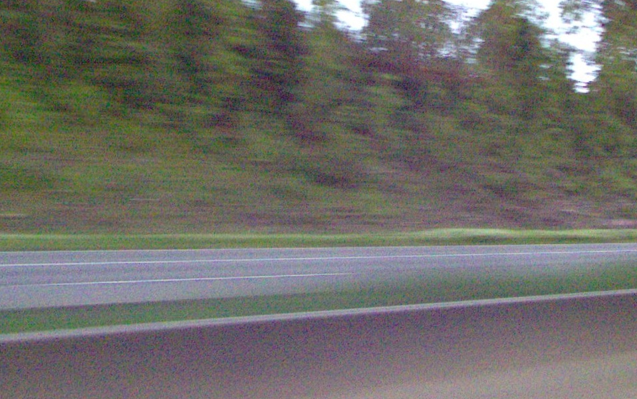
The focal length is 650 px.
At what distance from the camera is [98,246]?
68.9 feet

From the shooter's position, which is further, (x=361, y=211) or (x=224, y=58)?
(x=224, y=58)

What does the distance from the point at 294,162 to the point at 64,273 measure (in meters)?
32.3

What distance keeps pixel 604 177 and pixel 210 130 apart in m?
36.0

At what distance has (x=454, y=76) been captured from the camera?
7228cm

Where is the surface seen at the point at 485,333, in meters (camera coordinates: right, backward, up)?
(1.06, -4.05, -0.82)

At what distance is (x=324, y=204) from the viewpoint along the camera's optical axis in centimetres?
4228

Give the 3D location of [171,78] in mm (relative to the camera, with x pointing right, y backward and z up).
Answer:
(-10649, -50249, 8557)

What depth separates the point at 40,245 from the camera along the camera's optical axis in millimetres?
20608

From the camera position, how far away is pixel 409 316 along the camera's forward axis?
12.7 feet

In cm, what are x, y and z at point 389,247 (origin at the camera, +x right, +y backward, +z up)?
(261, -2367, -167)

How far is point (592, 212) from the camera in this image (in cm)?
5112

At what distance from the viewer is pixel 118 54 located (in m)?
46.6

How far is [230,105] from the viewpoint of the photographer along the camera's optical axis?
176 feet

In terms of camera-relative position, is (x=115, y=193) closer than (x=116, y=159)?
Yes

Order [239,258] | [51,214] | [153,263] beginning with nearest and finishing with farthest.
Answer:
[153,263] < [239,258] < [51,214]

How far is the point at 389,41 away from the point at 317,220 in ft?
112

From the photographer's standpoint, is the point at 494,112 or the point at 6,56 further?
the point at 494,112

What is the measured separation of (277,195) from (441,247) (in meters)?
19.1

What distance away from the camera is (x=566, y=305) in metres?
4.43

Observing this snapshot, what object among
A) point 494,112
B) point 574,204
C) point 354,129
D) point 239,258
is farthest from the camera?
point 494,112

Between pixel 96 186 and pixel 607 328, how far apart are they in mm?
36312

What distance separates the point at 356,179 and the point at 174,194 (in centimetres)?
1331
